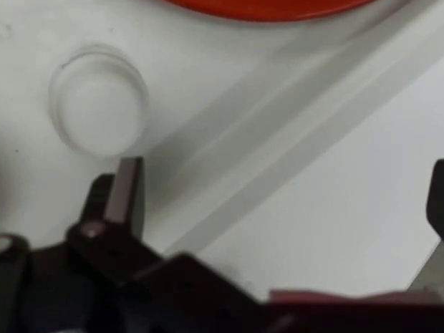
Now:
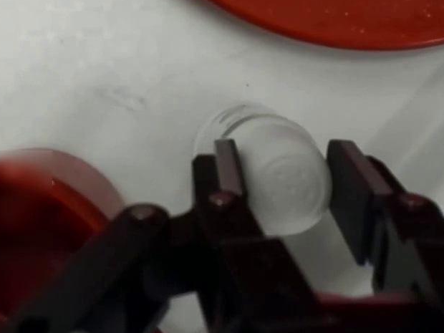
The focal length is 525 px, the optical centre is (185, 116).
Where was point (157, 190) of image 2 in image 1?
[13, 109]
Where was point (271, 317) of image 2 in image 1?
on the gripper
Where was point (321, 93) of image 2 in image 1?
[178, 48]
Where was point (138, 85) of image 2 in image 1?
[7, 13]
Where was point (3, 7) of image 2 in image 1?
out of view
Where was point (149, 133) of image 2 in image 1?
[12, 59]
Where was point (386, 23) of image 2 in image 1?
out of view
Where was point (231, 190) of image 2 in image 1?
on the gripper
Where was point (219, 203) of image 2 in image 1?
on the gripper
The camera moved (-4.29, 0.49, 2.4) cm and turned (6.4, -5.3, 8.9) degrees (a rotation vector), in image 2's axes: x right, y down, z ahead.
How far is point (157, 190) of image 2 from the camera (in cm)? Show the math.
In image 1: (13, 109)
Lens distortion: small
Without the rotation = (13, 109) rotated by (-6.4, 5.3, -8.9) degrees = (70, 190)
Disparity in x = 70 − 157 = -87 px
Pixels from centre = 70 − 185 = -115 px
Depth = (focal length × move right − pixels from centre × move ahead) ÷ disparity = (525 × (-4.29) − (-115) × 2.4) ÷ (-87) = (-2252.25 − (-276)) ÷ (-87) = -1976.25 ÷ (-87) = 22.7 cm
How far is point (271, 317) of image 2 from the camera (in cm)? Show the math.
In image 1: it moves with the camera, so can't triangulate
Estimated depth ≈ 8.4 cm
